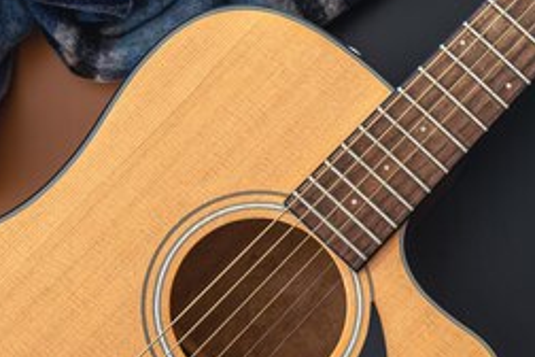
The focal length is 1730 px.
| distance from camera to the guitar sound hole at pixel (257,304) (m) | 1.010 |
